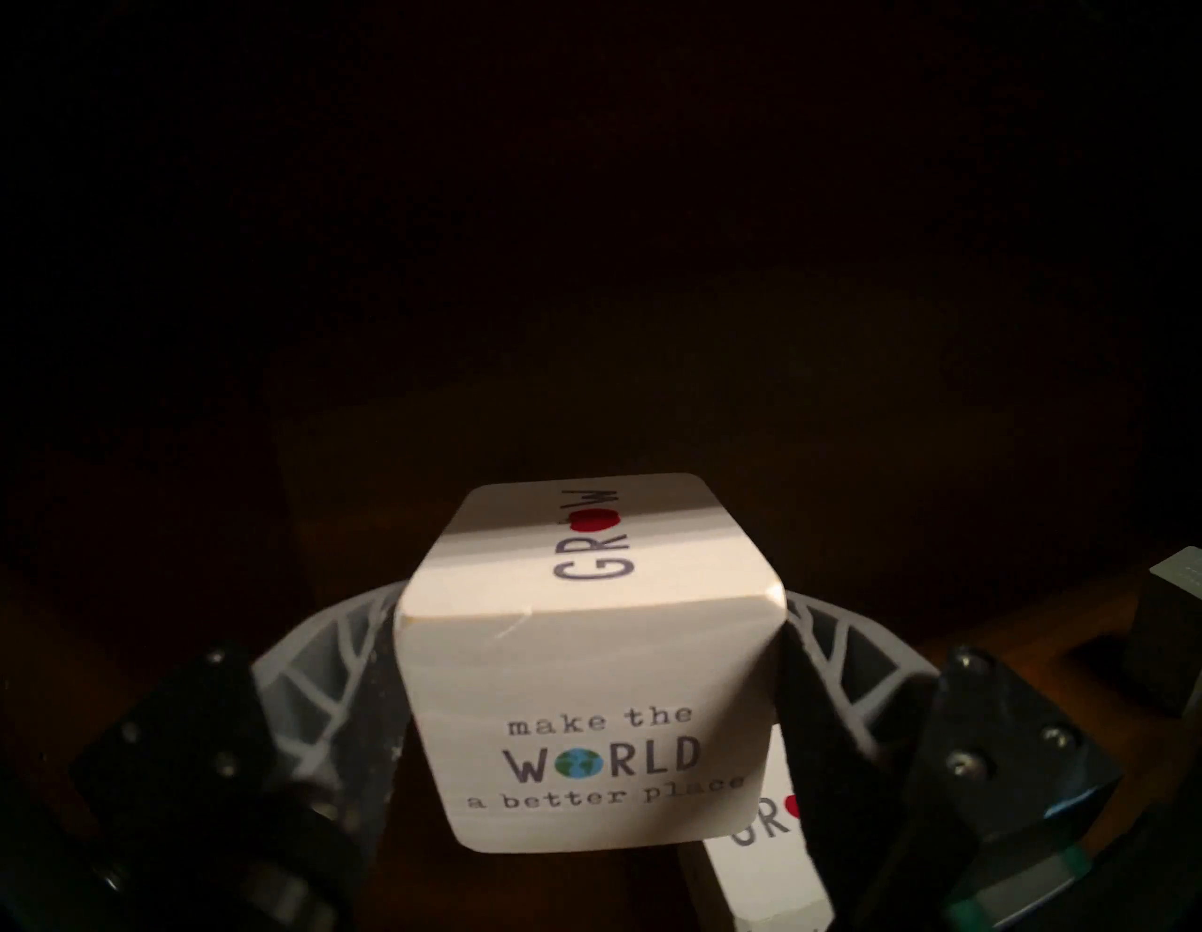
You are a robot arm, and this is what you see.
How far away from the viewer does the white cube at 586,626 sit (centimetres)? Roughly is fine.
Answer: 8 centimetres.
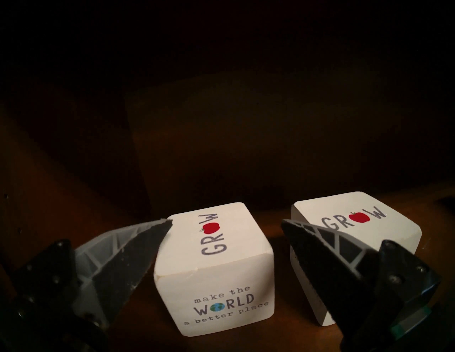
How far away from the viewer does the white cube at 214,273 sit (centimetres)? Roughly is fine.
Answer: 10 centimetres.
